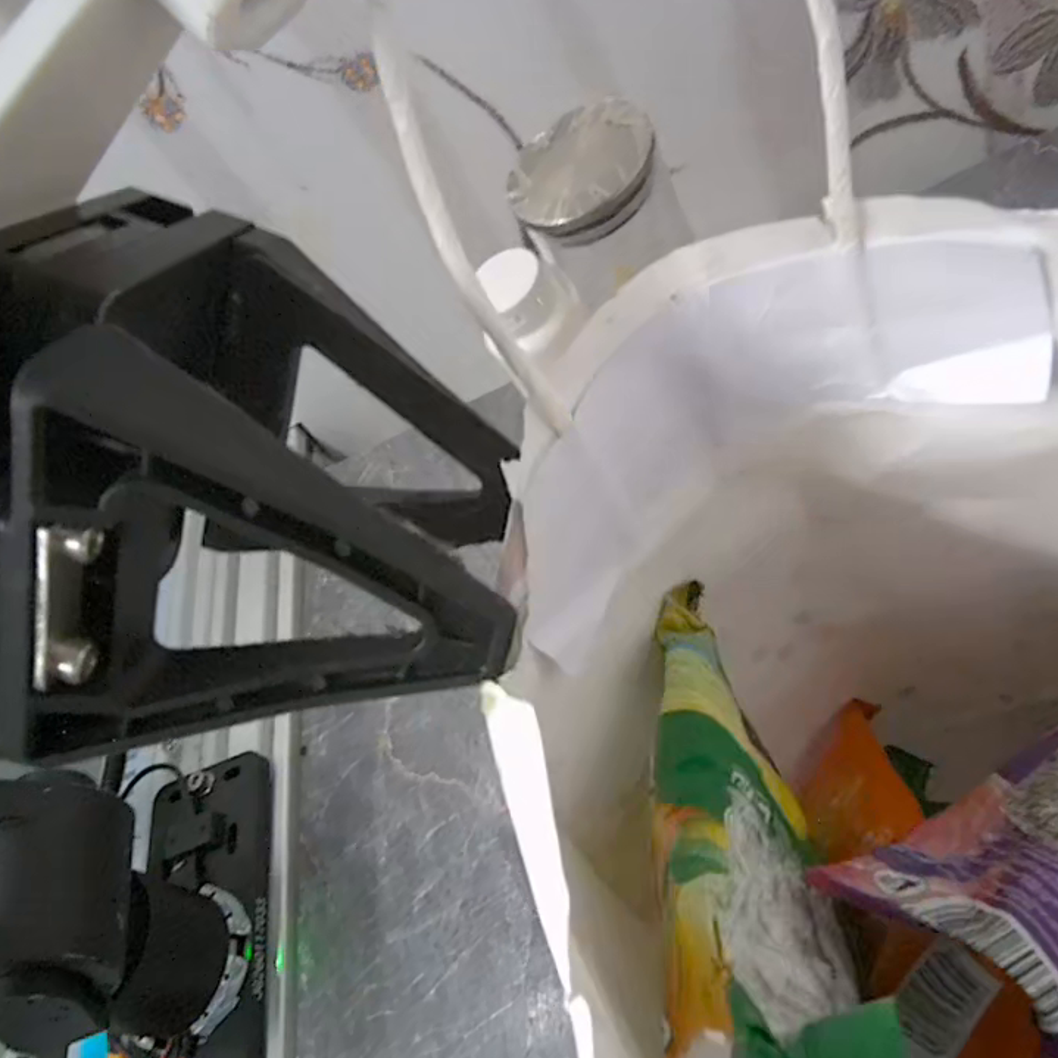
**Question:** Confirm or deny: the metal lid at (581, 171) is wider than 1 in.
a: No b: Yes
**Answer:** b

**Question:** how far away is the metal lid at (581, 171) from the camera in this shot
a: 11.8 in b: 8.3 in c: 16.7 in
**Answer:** c

